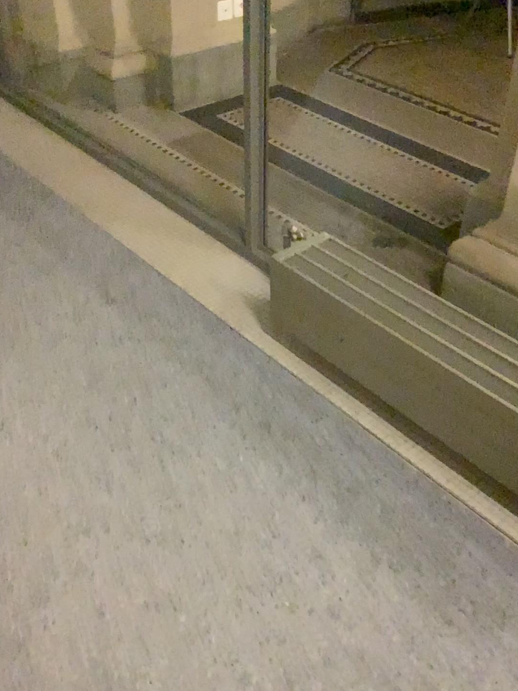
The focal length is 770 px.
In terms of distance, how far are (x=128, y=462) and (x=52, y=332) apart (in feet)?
1.90

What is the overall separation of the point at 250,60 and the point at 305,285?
2.29 feet

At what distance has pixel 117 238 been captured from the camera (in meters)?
2.65

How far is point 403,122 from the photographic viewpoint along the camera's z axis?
139 inches

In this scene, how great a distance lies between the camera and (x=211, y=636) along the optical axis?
146 centimetres

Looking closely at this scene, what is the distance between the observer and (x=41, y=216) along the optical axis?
2.77 meters

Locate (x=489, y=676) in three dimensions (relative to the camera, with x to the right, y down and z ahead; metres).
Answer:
(0.42, 0.61, 1.38)

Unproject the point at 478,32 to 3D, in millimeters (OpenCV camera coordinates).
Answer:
(1294, -1842, 4504)

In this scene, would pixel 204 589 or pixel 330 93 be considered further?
pixel 330 93

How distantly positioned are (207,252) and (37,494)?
112cm

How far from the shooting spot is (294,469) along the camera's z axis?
1.79 meters

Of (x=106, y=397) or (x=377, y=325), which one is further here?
(x=106, y=397)

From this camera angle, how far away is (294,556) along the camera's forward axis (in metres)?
1.60

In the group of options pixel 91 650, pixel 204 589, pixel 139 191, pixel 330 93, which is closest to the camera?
pixel 91 650

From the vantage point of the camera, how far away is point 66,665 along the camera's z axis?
1.41m

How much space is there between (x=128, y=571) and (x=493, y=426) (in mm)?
814

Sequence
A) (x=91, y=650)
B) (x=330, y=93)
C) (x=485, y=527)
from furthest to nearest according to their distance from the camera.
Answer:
1. (x=330, y=93)
2. (x=485, y=527)
3. (x=91, y=650)

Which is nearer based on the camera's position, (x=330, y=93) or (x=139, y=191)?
(x=139, y=191)

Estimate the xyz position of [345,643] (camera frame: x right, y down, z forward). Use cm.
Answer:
(16, 57, 144)

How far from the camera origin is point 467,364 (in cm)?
165

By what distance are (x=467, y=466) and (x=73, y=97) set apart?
8.79 feet

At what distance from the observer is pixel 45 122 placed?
3514mm

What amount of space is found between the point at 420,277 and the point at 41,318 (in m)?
1.20
